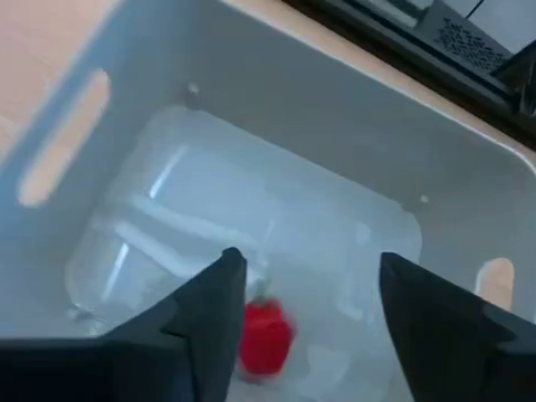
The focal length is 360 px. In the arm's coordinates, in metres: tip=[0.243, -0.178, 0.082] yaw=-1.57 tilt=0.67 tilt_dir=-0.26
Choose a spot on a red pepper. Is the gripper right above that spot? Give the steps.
Red pepper: pixel (267, 333)
Going straight down, the gripper lands at: (268, 284)
Offset right in the image ≈ -0.003 m
Offset up in the image ≈ -0.024 m
Image right, in the arm's axes = (cos(yaw), sin(yaw)) = (cos(-1.57), sin(-1.57)) = (0.001, -1.000)
Image up, in the arm's axes = (-sin(yaw), cos(yaw)) = (1.000, 0.001)
Move = offset right · image right + offset up · image up = -0.003 · (0.001, -1.000) + (-0.024) · (1.000, 0.001) = (-0.024, 0.003) m
New position = tip + move = (0.243, -0.178) + (-0.024, 0.003) = (0.219, -0.175) m
Length of the move = √((-0.024)² + 0.003²) = 0.024 m
Lined up (within 0.02 m)? 0.024 ≥ 0.02, so no
